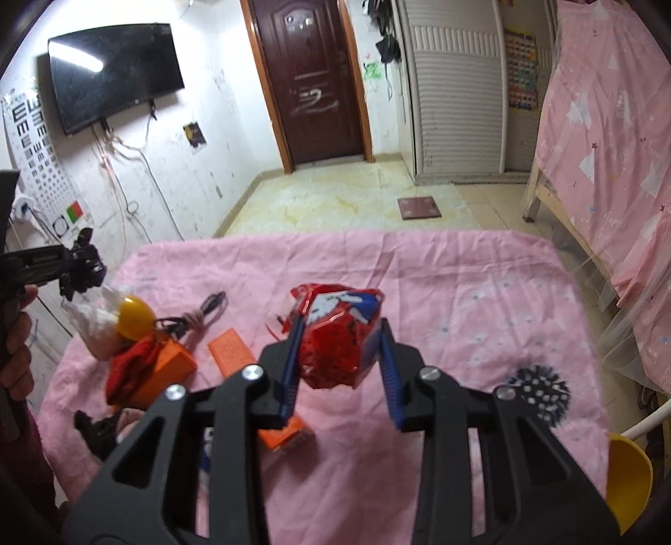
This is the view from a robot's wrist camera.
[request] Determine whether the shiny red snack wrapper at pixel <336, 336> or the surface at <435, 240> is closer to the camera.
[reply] the shiny red snack wrapper at pixel <336, 336>
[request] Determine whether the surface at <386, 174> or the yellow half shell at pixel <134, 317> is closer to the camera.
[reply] the yellow half shell at pixel <134, 317>
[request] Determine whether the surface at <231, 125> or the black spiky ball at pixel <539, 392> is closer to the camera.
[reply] the black spiky ball at pixel <539, 392>
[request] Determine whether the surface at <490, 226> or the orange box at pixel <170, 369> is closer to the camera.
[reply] the orange box at pixel <170, 369>
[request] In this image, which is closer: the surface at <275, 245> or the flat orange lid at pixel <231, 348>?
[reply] the flat orange lid at pixel <231, 348>
